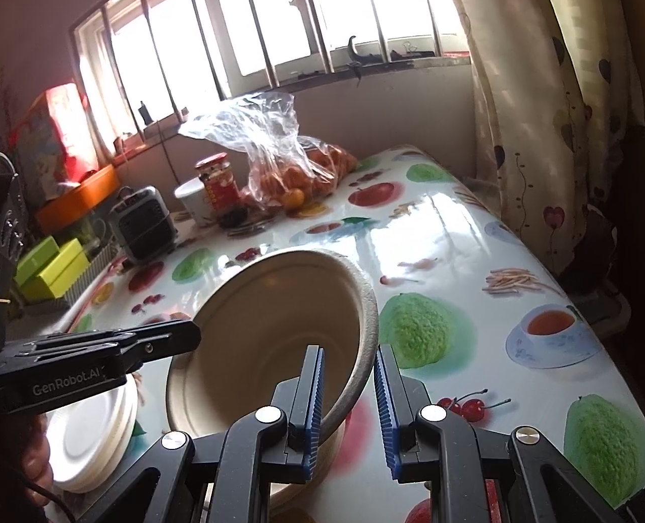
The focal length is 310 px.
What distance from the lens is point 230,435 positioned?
67 mm

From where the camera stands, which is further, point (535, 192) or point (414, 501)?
point (535, 192)

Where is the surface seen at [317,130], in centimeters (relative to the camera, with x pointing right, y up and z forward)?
(-1.7, 32.0, 71.3)

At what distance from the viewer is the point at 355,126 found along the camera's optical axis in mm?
705

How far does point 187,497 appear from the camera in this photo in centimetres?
5.2

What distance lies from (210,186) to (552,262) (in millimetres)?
643

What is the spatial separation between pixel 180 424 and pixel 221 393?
0.123ft

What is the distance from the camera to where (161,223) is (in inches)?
21.94

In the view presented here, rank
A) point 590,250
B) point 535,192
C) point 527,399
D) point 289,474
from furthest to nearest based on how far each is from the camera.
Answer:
point 590,250, point 535,192, point 527,399, point 289,474

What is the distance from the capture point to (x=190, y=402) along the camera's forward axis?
146 millimetres

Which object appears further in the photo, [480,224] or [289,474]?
[480,224]

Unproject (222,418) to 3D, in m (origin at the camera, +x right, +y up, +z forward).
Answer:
(-0.056, -0.085, 0.148)

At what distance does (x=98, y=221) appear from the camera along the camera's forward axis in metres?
0.710

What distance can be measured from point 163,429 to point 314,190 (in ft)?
1.460

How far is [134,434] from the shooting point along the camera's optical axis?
235 millimetres

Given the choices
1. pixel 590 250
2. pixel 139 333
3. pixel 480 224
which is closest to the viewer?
pixel 139 333

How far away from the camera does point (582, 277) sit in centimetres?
54.0

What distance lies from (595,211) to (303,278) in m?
0.753

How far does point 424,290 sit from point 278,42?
76.7 centimetres

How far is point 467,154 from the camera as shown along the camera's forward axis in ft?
2.366

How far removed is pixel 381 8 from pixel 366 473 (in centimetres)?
85.6

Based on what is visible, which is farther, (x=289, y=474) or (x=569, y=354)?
(x=569, y=354)

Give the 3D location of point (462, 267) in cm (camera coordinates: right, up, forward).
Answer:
(14.7, -0.6, 30.4)
